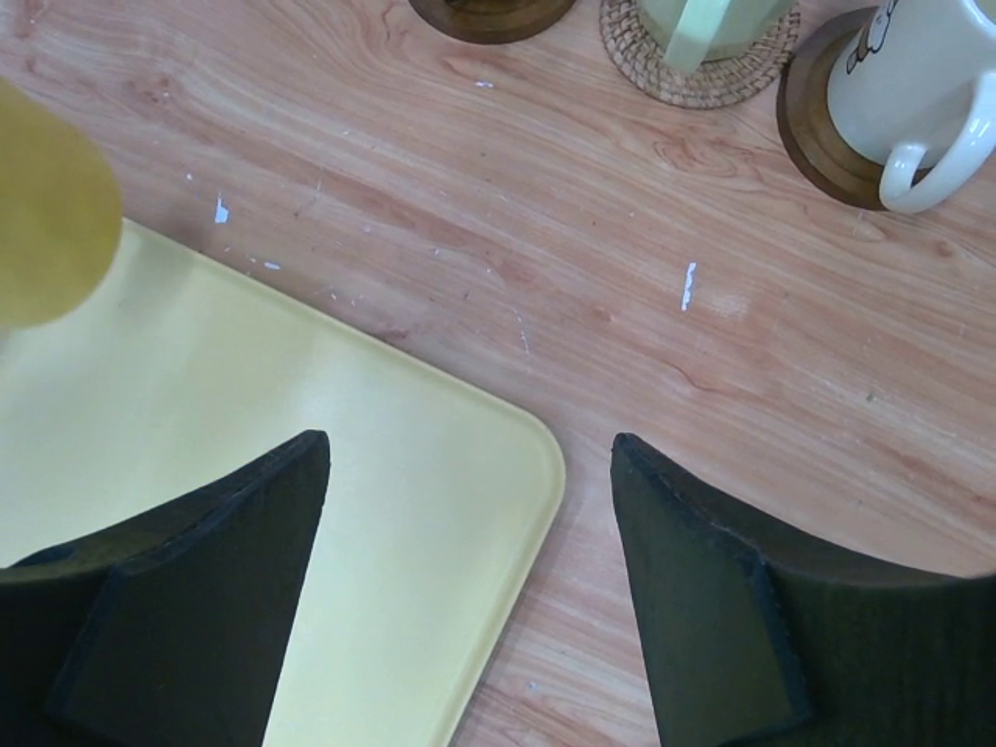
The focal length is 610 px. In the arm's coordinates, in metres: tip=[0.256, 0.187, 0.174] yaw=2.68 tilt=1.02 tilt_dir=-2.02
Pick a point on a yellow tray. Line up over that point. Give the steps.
Yellow tray: pixel (189, 366)
Where the gripper would land: (485, 455)
Gap right in the picture ≈ -0.154 m
Gap up in the picture ≈ 0.045 m
Picture right, in the arm's axes = (cos(yaw), sin(yaw)) = (cos(2.68), sin(2.68)) = (-0.895, 0.445)
Picture up, in the arm's axes = (-sin(yaw), cos(yaw)) = (-0.445, -0.895)
Move = gap right × picture right + gap up × picture up = -0.154 × (-0.895, 0.445) + 0.045 × (-0.445, -0.895) = (0.118, -0.109) m
Goal = tip + move = (0.256, 0.187) + (0.118, -0.109) = (0.374, 0.078) m
Length of the move = √(0.118² + (-0.109)²) = 0.161 m
Lined up already (within 0.02 m)? 0.161 ≥ 0.02, so no
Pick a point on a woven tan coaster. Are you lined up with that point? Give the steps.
Woven tan coaster: pixel (727, 81)
Where the gripper would land: (485, 455)
Gap right in the picture ≈ 0.130 m
Gap up in the picture ≈ 0.200 m
Picture right, in the arm's axes = (cos(yaw), sin(yaw)) = (cos(2.68), sin(2.68)) = (-0.895, 0.445)
Picture up, in the arm's axes = (-sin(yaw), cos(yaw)) = (-0.445, -0.895)
Move = gap right × picture right + gap up × picture up = 0.130 × (-0.895, 0.445) + 0.200 × (-0.445, -0.895) = (-0.205, -0.121) m
Goal = tip + move = (0.256, 0.187) + (-0.205, -0.121) = (0.051, 0.066) m
Length of the move = √((-0.205)² + (-0.121)²) = 0.238 m
Lined up (within 0.02 m)? 0.238 ≥ 0.02, so no
